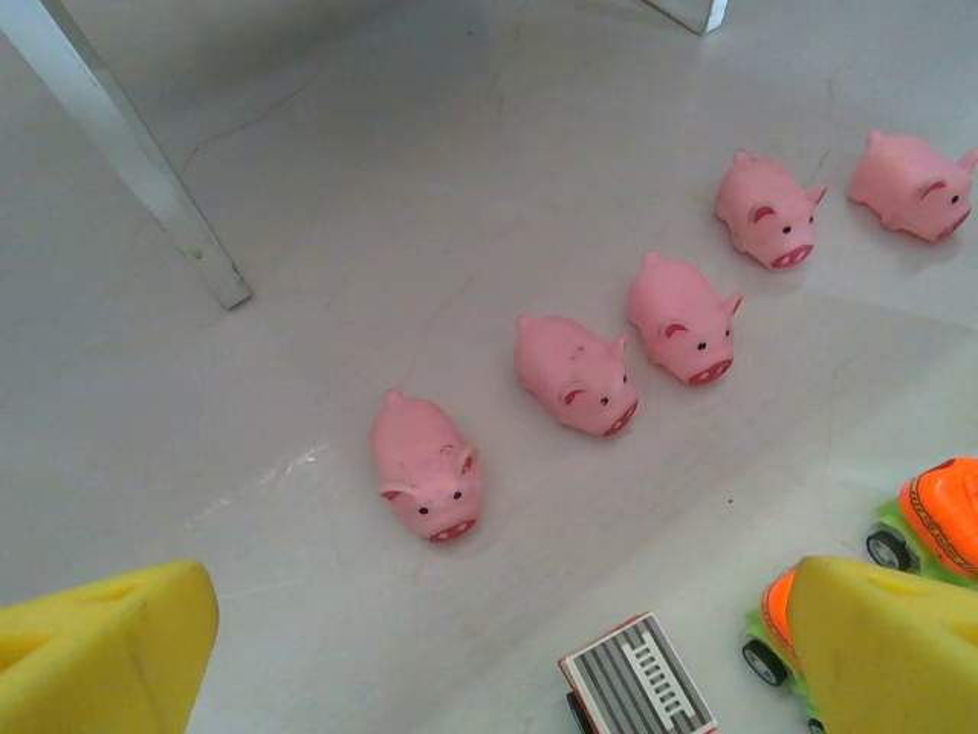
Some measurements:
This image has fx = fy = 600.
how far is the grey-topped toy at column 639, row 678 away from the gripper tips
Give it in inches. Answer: around 2.9 inches
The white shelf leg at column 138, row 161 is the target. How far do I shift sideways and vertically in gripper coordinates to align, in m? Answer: left 0.114 meters / up 0.049 meters
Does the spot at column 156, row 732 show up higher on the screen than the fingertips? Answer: no
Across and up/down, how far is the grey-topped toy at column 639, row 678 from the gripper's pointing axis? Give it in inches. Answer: right 1.4 inches / down 2.3 inches
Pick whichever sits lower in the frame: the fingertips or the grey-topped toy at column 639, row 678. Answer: the grey-topped toy at column 639, row 678
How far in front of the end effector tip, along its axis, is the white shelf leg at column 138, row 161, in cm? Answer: around 12.9 centimeters
